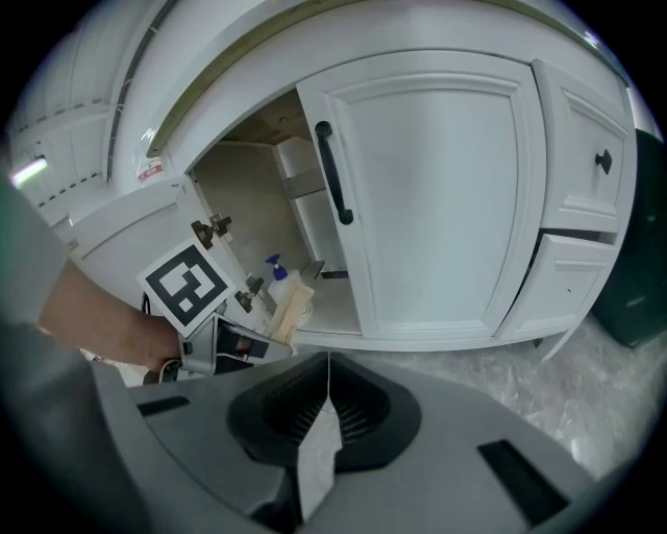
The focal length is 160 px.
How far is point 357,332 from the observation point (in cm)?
35.0

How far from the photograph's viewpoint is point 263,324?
1.340 ft

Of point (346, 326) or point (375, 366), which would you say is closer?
point (375, 366)

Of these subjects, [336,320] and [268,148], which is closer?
[336,320]

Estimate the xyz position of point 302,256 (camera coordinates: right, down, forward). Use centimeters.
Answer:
(-12.1, -7.0, 65.9)

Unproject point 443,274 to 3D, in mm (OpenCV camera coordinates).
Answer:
(165, 3, 204)

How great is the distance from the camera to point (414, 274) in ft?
0.715

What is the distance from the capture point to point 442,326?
260mm

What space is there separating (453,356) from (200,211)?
779 millimetres

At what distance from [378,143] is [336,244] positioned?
1.961ft

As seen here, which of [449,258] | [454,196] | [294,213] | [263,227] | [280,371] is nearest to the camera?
[280,371]

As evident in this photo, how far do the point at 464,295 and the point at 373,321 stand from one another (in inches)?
6.67

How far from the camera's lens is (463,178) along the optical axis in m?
0.131

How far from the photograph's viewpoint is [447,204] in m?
0.153

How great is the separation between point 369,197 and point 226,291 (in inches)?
7.17

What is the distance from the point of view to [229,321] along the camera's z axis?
0.130 metres

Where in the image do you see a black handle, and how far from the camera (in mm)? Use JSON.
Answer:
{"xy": [334, 172], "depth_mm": 155}

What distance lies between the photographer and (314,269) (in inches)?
25.68

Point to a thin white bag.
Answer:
[316,459]
